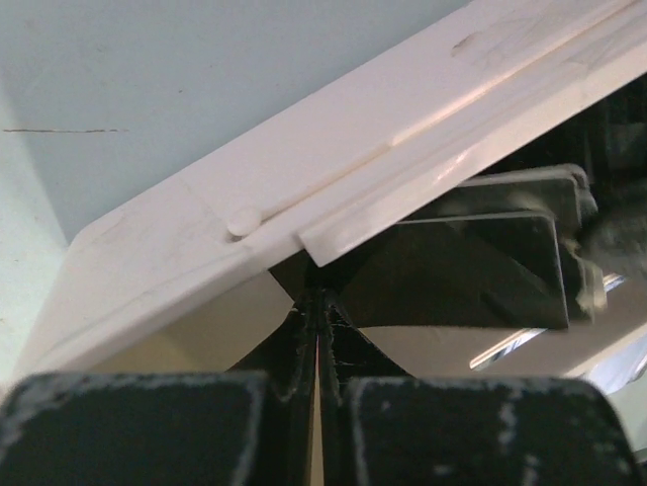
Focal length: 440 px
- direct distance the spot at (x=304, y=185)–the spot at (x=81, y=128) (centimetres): 6
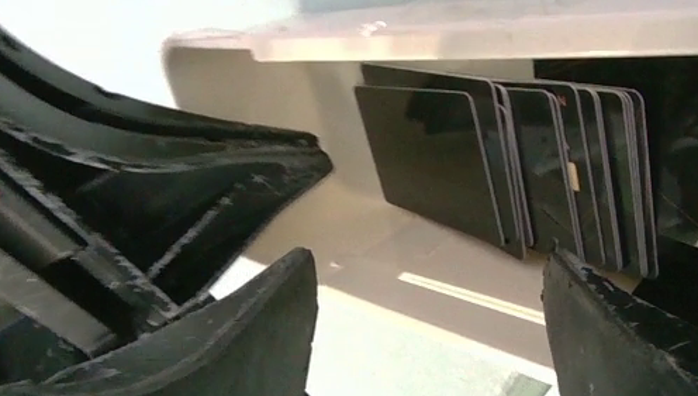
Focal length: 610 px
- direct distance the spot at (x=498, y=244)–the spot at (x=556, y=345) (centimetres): 9
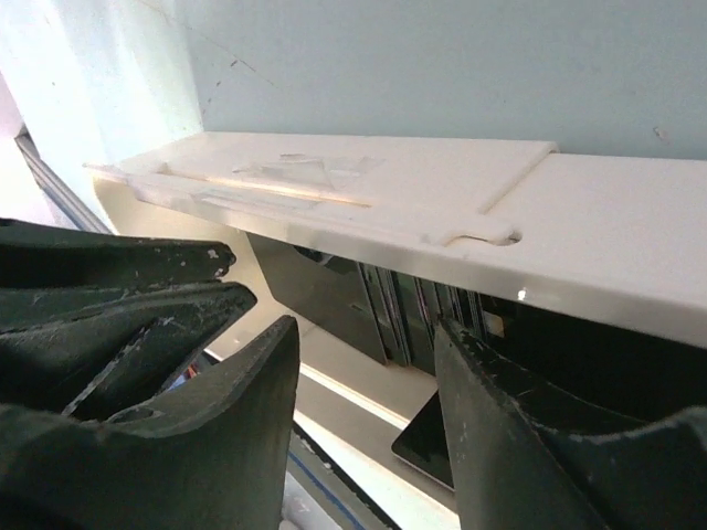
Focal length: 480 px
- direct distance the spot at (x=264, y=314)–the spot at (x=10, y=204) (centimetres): 60
